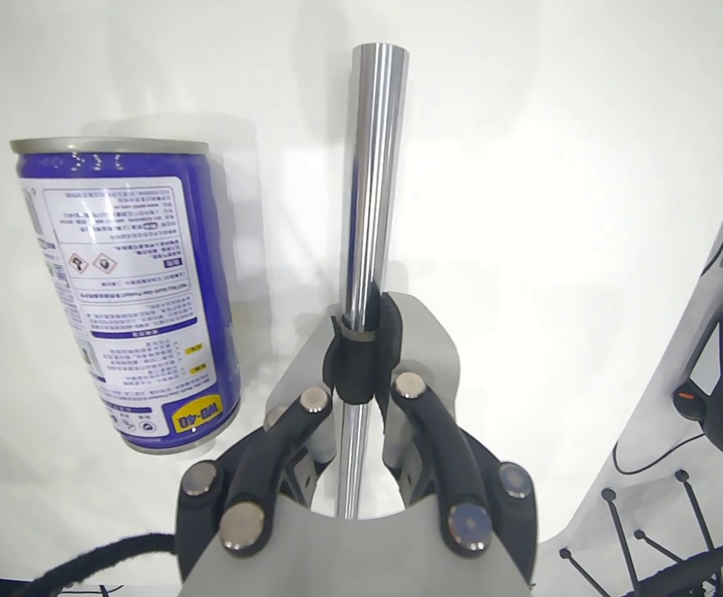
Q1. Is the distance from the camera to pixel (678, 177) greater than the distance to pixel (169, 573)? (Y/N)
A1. N

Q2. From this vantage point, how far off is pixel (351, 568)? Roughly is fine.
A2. 2 inches

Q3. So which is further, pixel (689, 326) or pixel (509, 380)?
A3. pixel (689, 326)

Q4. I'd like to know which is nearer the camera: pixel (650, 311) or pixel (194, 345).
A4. pixel (194, 345)

